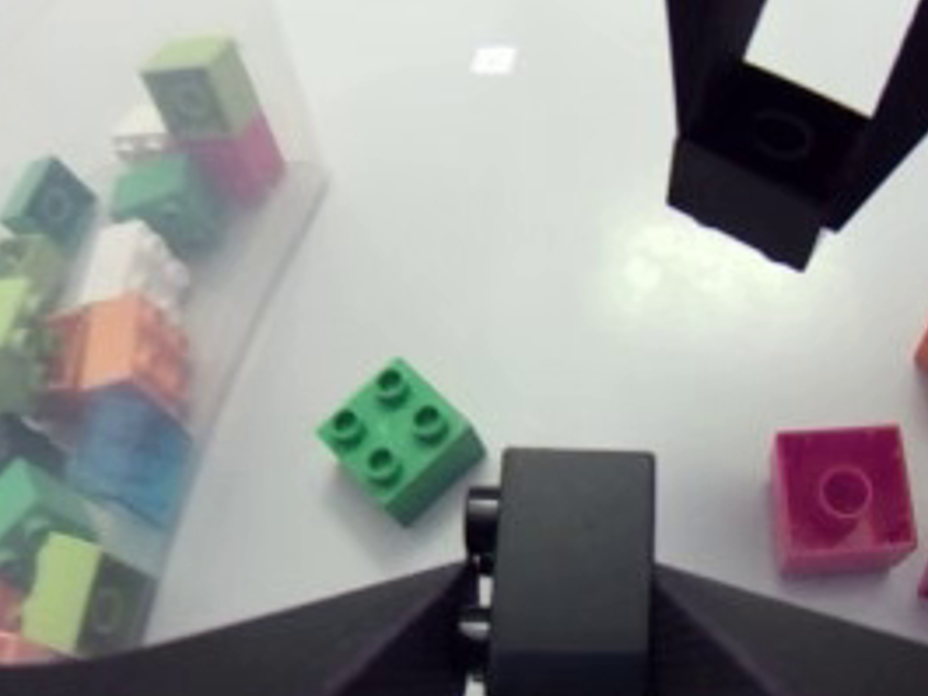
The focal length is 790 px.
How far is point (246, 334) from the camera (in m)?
0.246
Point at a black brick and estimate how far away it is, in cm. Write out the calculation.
Position in the image: (572, 568)
Edges: (492, 574), (653, 581)
Size in pixels = sqrt((653 - 492)^2 + (581 - 574)^2) = 161 px
True size: about 2.0 cm
Distance from the camera = focal length * true size / size in pixels = 790 * 2.0 / 161 = 9.8 cm
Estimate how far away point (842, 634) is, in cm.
6.9
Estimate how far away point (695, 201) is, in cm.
15.6
